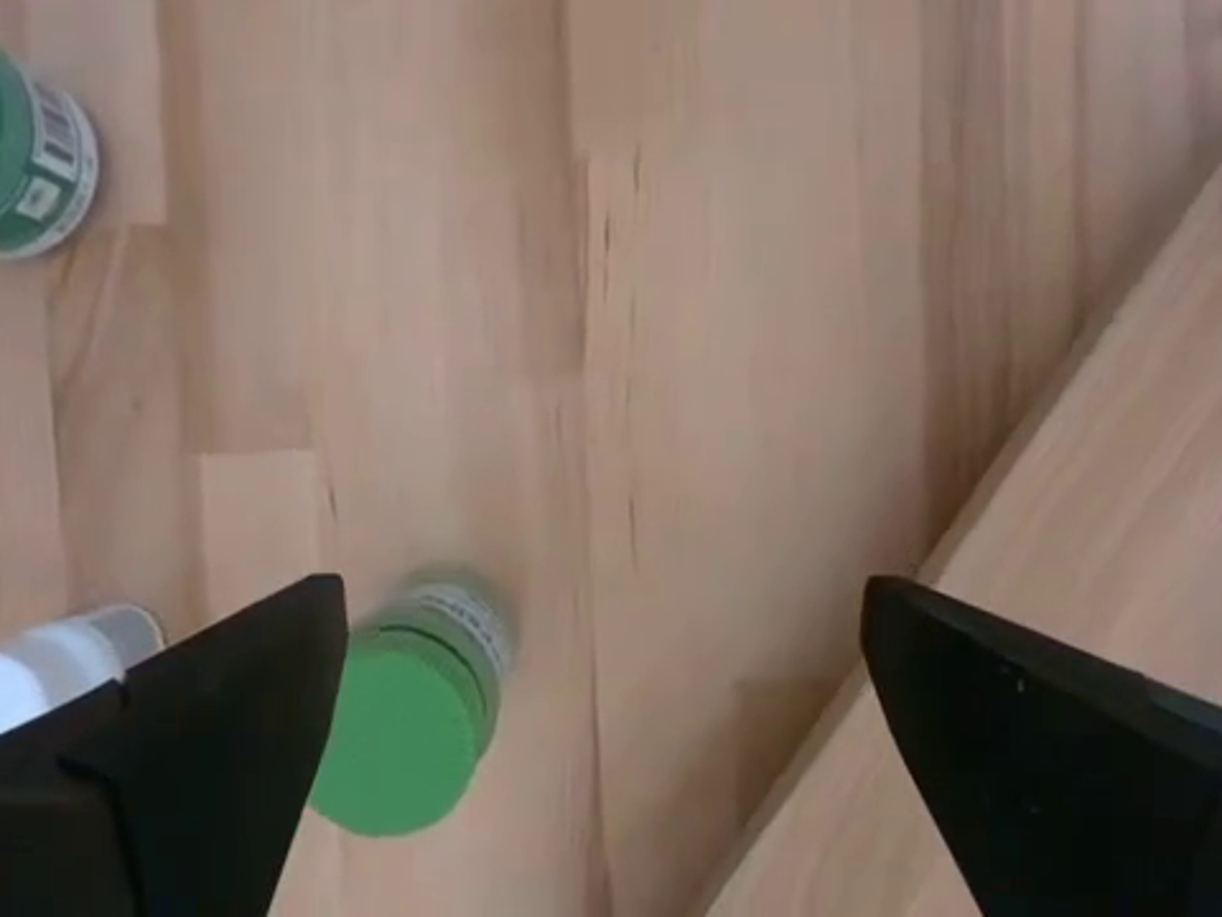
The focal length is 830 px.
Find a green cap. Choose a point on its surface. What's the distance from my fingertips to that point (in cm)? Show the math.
Where the fingertips would meet: pixel (617, 604), depth ≈ 10.9 cm
Green cap: pixel (408, 737), depth ≈ 18.2 cm
Forward = object depth - fingertip depth = 18.2 - 10.9 = 7.3 cm
Right of the fingertips ≈ -3.9 cm
Down from the fingertips ≈ 4.2 cm
Distance = √(forward² + right² + down²) = √(7.3² + (-3.9)² + 4.2²) = 9.3 cm
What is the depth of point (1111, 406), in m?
0.22
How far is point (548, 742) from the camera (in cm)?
27.8
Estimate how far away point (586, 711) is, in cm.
27.7
